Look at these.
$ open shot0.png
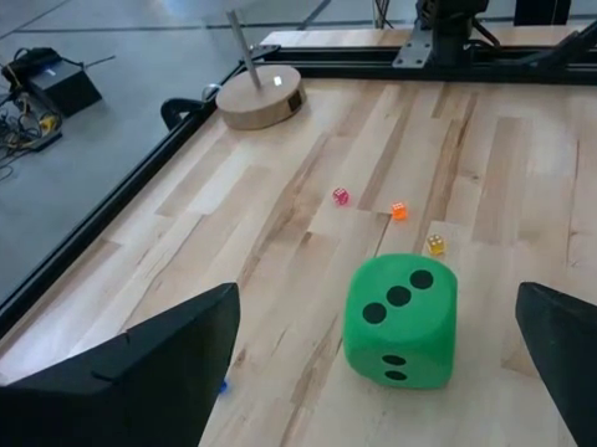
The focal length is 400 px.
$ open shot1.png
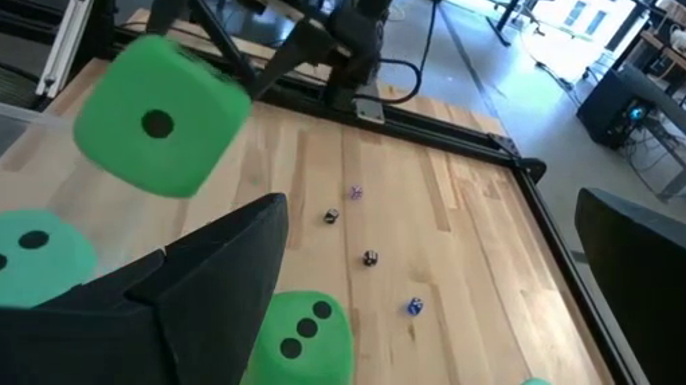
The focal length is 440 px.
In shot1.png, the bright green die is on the left.
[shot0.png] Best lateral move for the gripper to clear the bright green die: left.
